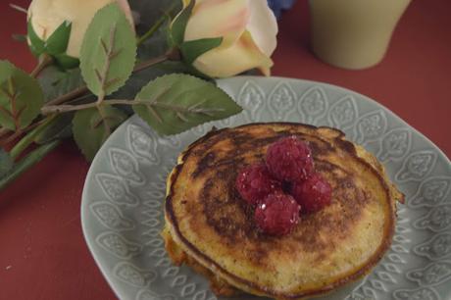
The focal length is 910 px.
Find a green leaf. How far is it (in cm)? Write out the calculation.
Position in the image: (182, 103)
Opposite edges: (133, 106), (235, 103)
Size in the image = √((235 − 133)² + (106 − 103)²) = 102 px
True size ≈ 4.9 cm
Distance from the camera = focal length × true size / size in the image = 910 × 4.9 / 102 = 43.7 cm
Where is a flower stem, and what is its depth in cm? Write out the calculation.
Position in the image: (85, 89)
Opposite edges: (42, 108), (168, 55)
Size in the image = √((168 − 42)² + (108 − 55)²) = 137 px
True size ≈ 6.7 cm
Distance from the camera = focal length × true size / size in the image = 910 × 6.7 / 137 = 44.5 cm
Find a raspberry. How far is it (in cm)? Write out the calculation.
Position in the image: (289, 160)
Opposite edges: (268, 148), (312, 172)
Size in the image = √((312 − 268)² + (172 − 148)²) = 50 px
True size ≈ 2.1 cm
Distance from the camera = focal length × true size / size in the image = 910 × 2.1 / 50 = 38.2 cm
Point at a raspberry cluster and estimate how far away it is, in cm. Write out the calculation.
Position in the image: (275, 183)
Opposite edges: (262, 230), (305, 143)
Size in the image = √((305 − 262)² + (230 − 143)²) = 97 px
True size ≈ 4.0 cm
Distance from the camera = focal length × true size / size in the image = 910 × 4.0 / 97 = 37.5 cm
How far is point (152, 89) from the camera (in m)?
0.43
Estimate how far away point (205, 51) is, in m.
0.45
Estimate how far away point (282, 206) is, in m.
0.37
